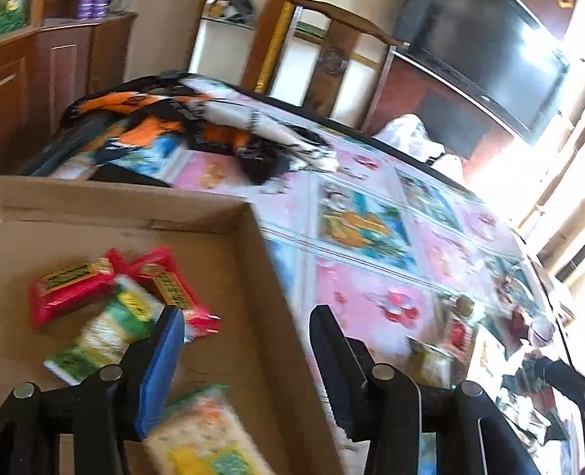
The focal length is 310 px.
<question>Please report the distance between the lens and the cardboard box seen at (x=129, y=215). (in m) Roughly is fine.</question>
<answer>0.20 metres</answer>
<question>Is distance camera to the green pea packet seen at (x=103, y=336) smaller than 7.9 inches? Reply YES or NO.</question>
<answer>YES</answer>
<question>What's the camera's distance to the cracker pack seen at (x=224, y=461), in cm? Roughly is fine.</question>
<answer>12 centimetres</answer>
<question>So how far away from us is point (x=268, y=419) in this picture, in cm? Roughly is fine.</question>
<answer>16 centimetres</answer>
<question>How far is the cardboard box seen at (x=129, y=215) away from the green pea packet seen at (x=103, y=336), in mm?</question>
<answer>101 millimetres</answer>
